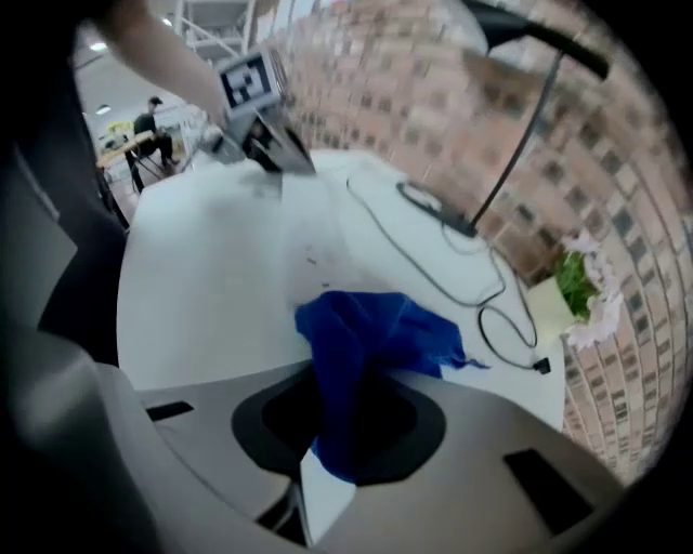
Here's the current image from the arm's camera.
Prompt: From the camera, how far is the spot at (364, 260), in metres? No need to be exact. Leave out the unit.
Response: 0.18

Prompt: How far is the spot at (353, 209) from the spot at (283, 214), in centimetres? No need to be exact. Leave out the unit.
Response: 11

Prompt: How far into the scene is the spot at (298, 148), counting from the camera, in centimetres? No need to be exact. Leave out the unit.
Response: 22

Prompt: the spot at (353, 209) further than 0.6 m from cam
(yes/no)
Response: No.

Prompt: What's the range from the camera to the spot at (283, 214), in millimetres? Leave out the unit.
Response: 204

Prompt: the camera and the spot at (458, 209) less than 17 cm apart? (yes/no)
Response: No.

